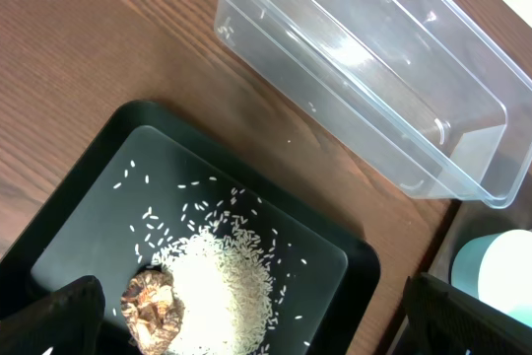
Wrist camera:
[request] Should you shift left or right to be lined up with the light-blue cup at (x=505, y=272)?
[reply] Right.
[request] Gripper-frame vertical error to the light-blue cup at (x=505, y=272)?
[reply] Down 17.8cm.
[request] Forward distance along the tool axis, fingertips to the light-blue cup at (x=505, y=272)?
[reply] 20.1cm.
